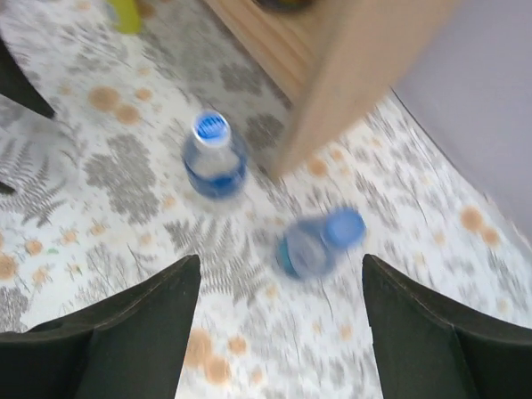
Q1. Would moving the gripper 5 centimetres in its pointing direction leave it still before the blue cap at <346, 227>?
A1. yep

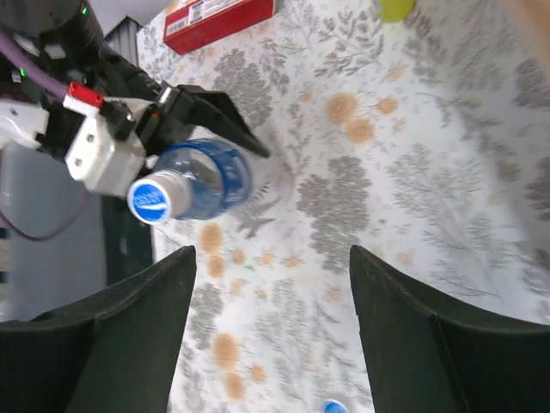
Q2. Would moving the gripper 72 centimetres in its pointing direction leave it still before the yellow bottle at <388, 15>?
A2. nope

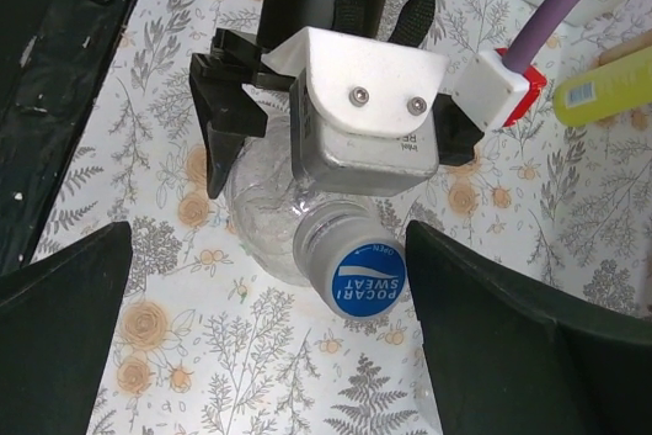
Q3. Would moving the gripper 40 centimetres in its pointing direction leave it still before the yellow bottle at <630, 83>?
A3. nope

